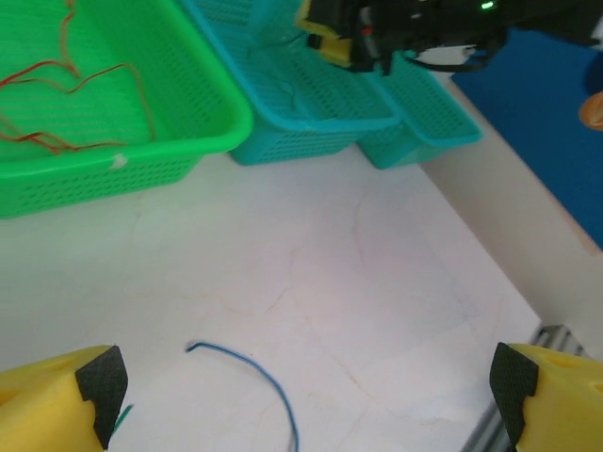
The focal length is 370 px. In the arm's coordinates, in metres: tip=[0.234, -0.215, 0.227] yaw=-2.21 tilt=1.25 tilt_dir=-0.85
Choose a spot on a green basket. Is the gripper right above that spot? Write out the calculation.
Green basket: pixel (202, 113)
Going straight down, the gripper lands: below the picture
Gap right in the picture ≈ -0.034 m
Gap up in the picture ≈ 0.302 m
Picture right, in the arm's axes = (cos(yaw), sin(yaw)) = (cos(-2.21), sin(-2.21)) = (-0.597, -0.803)
Picture up, in the arm's axes = (-sin(yaw), cos(yaw)) = (0.803, -0.597)
Move = gap right × picture right + gap up × picture up = -0.034 × (-0.597, -0.803) + 0.302 × (0.803, -0.597) = (0.263, -0.153) m
Target = tip + move = (0.234, -0.215) + (0.263, -0.153) = (0.497, -0.368) m
Length of the move = √(0.263² + (-0.153)²) = 0.304 m
Lined up (within 0.02 m)? 0.304 ≥ 0.02, so no
